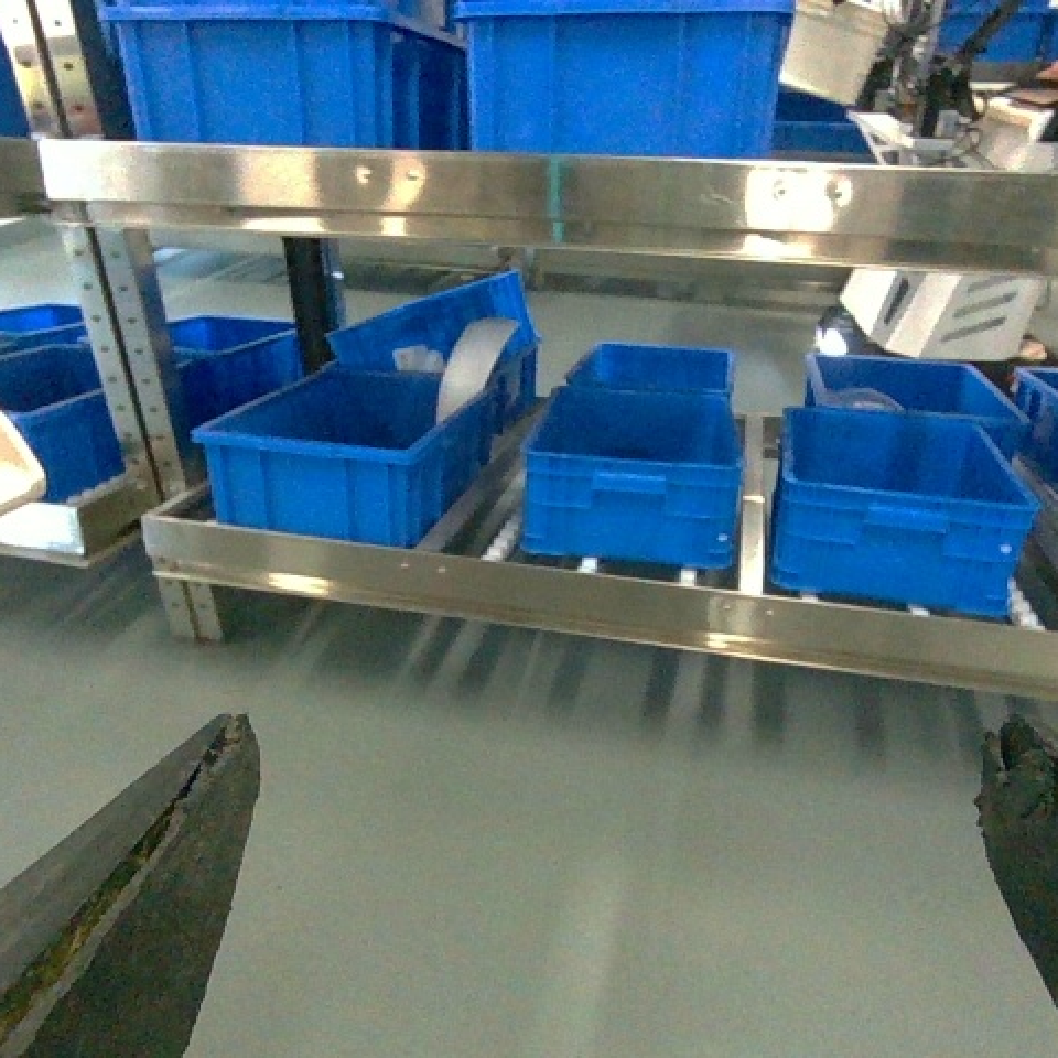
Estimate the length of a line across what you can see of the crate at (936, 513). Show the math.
True size: about 31.4 cm
Edges: (777, 491), (1030, 526)
Apparent size = sqrt((1030 - 777)^2 + (526 - 491)^2) = 255 px
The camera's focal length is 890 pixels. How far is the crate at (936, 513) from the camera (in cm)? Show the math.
Depth = focal length * true size / apparent size = 890 * 31.4 / 255 = 109.6 cm
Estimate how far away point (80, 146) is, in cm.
105.1
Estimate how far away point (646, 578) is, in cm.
121.3
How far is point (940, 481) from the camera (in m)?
1.454
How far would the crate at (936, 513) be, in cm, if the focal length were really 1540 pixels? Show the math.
Depth = focal length * true size / apparent size = 1540 * 31.4 / 255 = 189.6 cm
